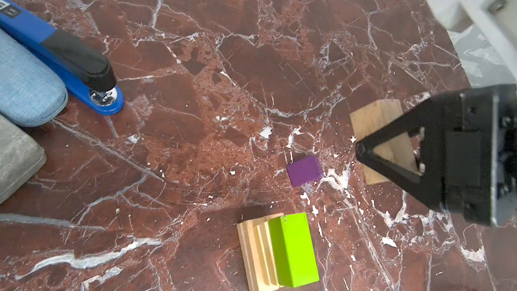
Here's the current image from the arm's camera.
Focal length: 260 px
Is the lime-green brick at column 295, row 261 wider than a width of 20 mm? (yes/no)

Yes

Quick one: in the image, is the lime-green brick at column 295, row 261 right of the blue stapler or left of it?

Right

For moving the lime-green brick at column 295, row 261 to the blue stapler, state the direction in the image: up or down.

Up

